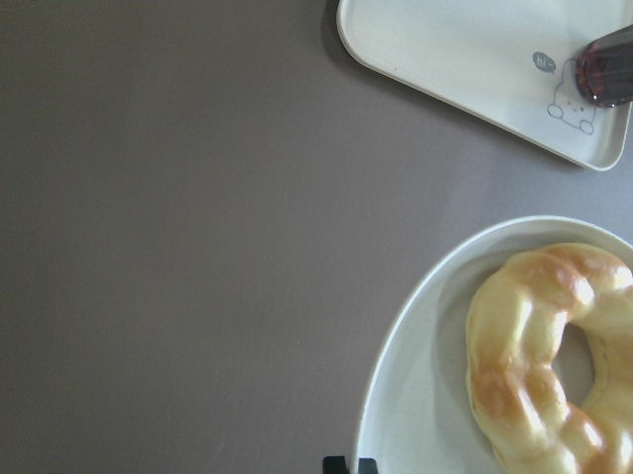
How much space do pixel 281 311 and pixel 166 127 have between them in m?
0.149

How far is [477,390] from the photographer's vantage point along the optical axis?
0.178 meters

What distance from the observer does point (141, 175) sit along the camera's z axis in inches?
11.81

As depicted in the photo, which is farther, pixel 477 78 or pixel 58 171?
pixel 477 78

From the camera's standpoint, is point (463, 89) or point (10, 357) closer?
point (10, 357)

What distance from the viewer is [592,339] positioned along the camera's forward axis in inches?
7.89

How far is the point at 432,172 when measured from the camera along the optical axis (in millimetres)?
381

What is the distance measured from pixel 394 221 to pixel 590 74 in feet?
0.818

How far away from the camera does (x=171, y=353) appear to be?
30.6 centimetres

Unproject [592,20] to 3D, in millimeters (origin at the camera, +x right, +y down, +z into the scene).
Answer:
(270, -215, 448)

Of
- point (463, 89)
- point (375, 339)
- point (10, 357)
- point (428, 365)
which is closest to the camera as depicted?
point (428, 365)

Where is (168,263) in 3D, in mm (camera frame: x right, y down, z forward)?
(-99, 16, 306)

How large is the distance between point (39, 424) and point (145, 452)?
0.219 feet

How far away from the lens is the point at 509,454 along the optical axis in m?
0.176

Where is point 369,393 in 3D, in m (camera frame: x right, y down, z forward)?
(0.020, 0.058, 0.175)

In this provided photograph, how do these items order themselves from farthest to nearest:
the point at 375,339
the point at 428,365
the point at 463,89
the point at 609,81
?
1. the point at 609,81
2. the point at 463,89
3. the point at 375,339
4. the point at 428,365

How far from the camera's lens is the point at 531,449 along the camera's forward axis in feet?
0.565

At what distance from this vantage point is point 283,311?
335 millimetres

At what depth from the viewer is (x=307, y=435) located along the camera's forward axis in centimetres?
34.1

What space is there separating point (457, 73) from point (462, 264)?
0.258m

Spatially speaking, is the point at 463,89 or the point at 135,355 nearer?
the point at 135,355

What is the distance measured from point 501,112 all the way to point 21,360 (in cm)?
41.0

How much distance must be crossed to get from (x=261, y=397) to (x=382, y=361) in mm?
177
